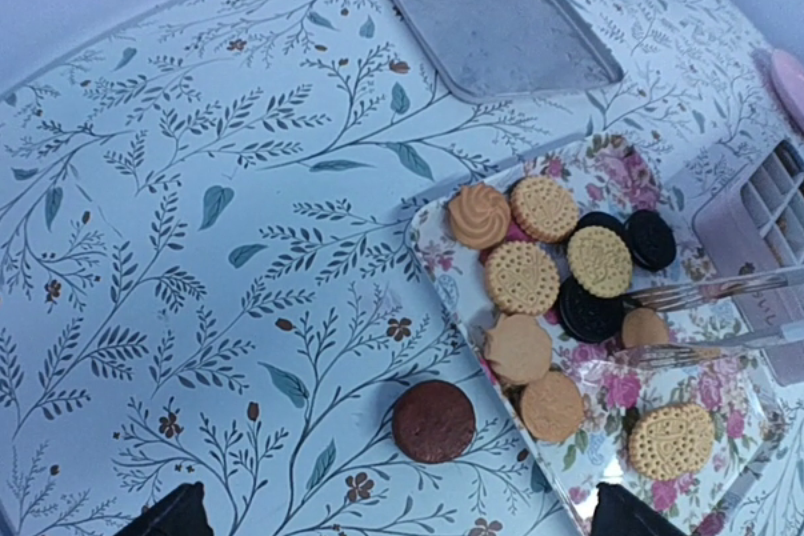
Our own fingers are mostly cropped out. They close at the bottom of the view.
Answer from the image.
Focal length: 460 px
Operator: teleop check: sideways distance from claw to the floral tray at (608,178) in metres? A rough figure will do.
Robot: right 0.16 metres
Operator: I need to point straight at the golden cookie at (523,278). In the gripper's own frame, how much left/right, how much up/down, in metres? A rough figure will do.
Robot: right 0.07 metres / down 0.02 metres
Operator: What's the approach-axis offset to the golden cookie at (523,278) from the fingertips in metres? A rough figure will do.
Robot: 0.18 metres
